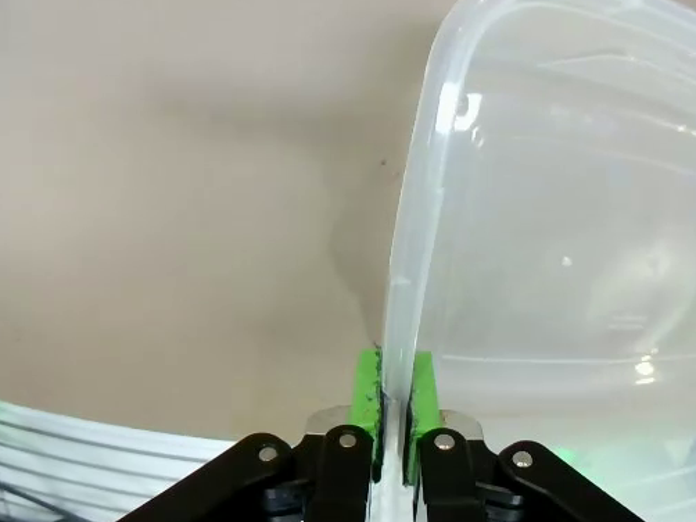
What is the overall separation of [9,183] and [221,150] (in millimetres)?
93

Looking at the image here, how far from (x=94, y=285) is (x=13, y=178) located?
0.190 feet

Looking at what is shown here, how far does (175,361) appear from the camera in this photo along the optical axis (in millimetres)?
214

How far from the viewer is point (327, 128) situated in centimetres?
18.5

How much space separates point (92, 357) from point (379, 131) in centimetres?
16.1

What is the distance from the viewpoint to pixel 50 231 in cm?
18.4

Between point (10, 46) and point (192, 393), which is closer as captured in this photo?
point (10, 46)

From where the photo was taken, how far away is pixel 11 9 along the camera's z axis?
0.147m

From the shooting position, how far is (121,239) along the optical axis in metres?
0.190

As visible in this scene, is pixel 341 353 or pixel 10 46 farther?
pixel 341 353

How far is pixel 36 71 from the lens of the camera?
6.25 inches

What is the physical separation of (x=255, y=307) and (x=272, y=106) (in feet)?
0.275

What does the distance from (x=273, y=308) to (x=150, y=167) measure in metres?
0.078

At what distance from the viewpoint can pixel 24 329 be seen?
0.652ft

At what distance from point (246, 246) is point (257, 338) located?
4.3 centimetres

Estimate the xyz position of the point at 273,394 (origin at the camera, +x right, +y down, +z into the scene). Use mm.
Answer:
(-35, 63, 229)

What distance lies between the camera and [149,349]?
0.690 ft

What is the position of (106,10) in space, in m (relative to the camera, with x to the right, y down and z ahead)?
(-0.089, -0.092, 0.155)

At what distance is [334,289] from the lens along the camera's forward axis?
8.35 inches

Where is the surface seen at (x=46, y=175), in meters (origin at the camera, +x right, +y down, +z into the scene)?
(-0.120, -0.034, 0.175)
